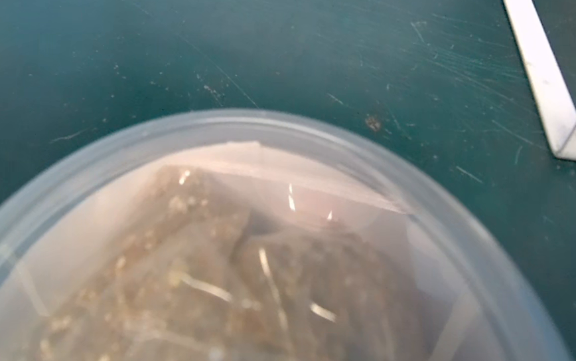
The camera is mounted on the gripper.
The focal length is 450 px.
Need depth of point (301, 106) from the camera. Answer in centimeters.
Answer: That's 18.2 centimeters.
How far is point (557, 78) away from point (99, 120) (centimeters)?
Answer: Around 18.8 centimeters.
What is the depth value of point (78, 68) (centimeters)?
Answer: 19.1 centimeters or so.
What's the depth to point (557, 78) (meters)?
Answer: 0.196 meters from the camera.
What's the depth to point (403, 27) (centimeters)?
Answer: Depth: 22.1 centimeters.
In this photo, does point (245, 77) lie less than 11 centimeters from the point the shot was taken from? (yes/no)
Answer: No.
